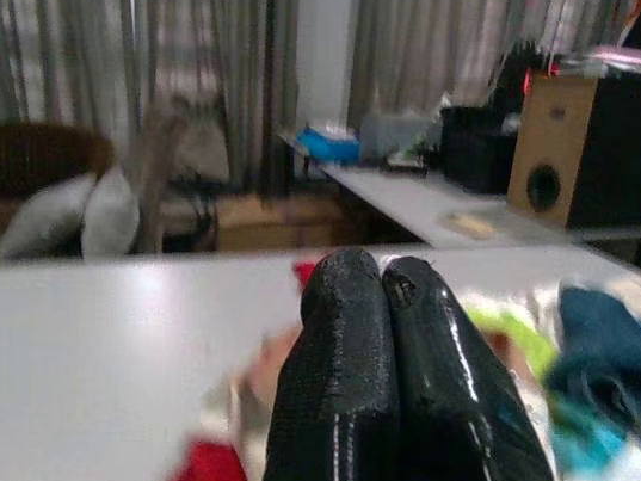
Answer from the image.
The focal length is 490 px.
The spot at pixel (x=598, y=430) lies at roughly 331 mm from the camera.
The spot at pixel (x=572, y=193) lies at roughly 985 mm from the camera.
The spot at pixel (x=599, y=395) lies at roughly 359 mm from the camera.
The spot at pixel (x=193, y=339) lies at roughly 578 mm from the camera.
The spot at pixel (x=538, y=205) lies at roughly 1088 mm from the camera.
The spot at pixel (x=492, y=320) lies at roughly 577 mm from the camera.
